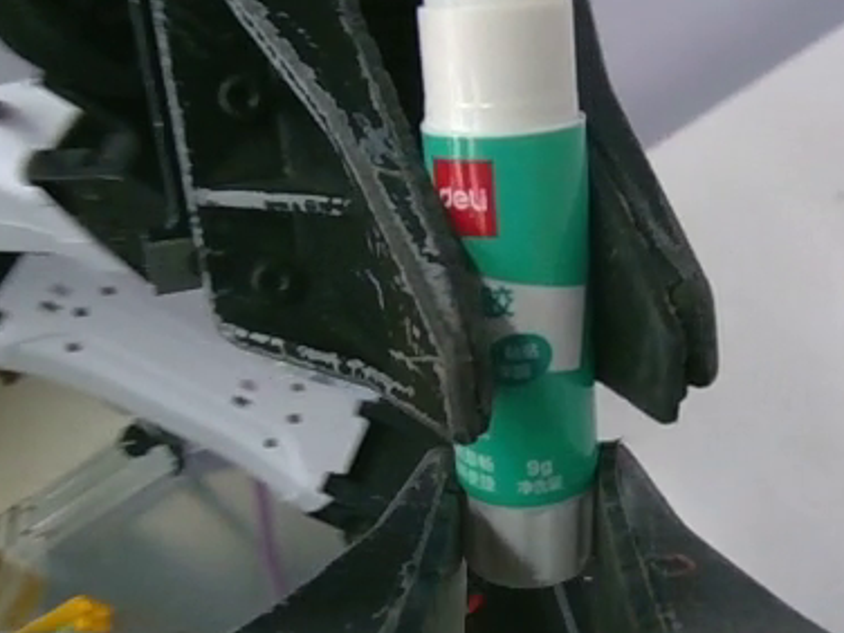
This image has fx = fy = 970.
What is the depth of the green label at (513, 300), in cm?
12.1
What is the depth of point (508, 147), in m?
0.112
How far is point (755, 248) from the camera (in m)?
0.683
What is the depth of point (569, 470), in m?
0.125
